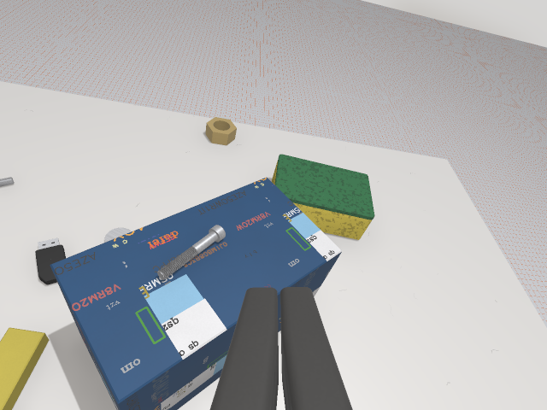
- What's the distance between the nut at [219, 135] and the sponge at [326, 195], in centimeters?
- roughly 15.5 centimeters
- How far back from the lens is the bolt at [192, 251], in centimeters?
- roughly 19.1 centimeters
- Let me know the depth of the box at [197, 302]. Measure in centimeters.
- roughly 17.8 centimeters
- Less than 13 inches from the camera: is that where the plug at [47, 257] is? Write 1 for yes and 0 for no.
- 1
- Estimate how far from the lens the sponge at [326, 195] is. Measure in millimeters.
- roughly 337 millimeters
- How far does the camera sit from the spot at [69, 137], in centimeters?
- roughly 37.0 centimeters
